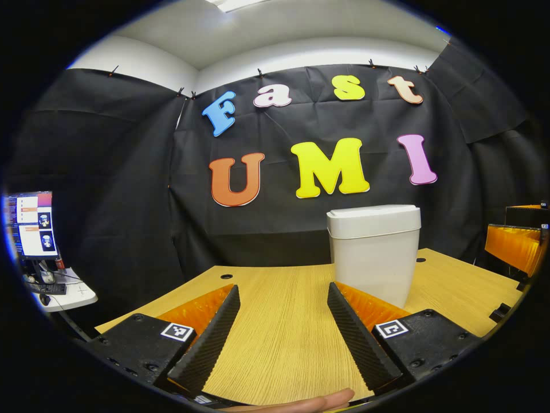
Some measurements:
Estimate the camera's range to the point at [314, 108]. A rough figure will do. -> 81 cm
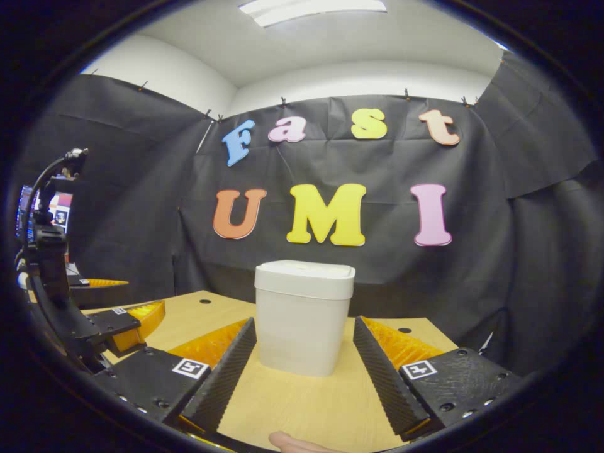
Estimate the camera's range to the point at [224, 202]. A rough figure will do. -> 106 cm
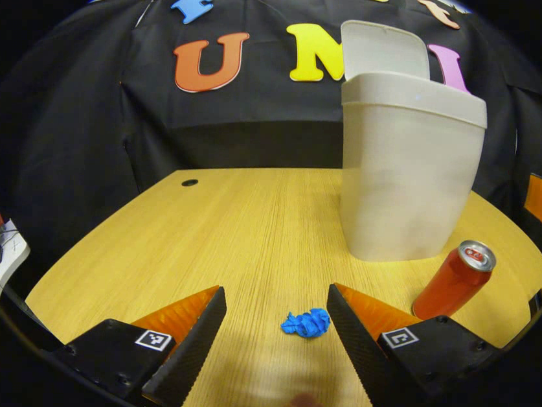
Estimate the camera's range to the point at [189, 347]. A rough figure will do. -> 7 cm
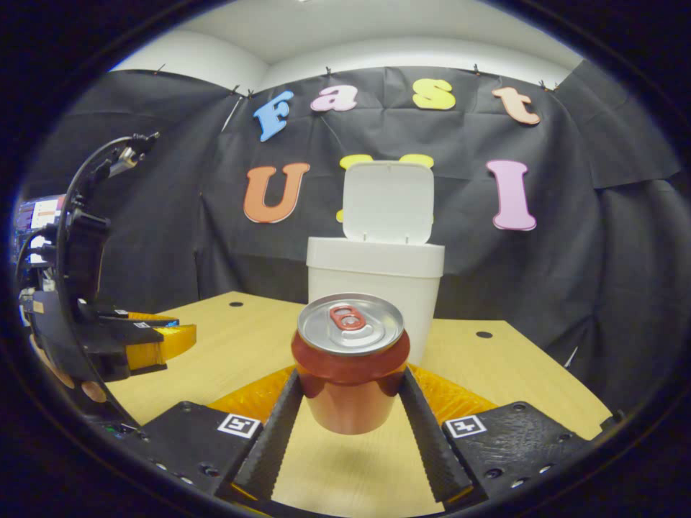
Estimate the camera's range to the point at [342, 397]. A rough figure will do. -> 9 cm
